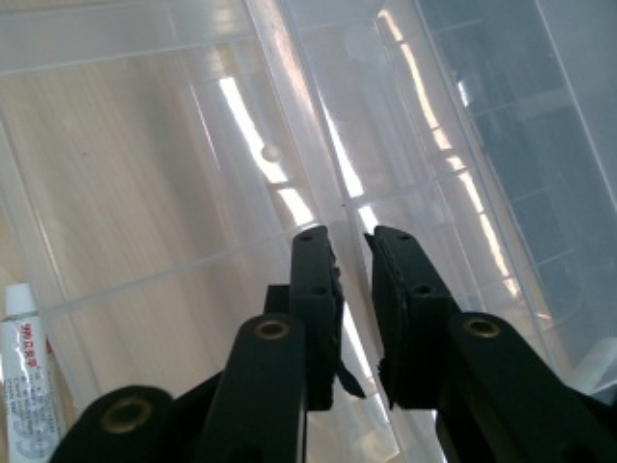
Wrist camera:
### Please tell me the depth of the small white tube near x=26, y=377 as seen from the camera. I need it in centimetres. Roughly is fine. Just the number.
21

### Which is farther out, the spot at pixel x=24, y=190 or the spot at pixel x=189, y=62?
spot at pixel x=189, y=62

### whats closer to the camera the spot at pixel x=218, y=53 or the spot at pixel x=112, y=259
spot at pixel x=112, y=259

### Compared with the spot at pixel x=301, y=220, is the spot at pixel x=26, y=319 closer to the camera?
yep

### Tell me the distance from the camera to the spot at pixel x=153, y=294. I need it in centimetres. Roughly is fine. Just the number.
26

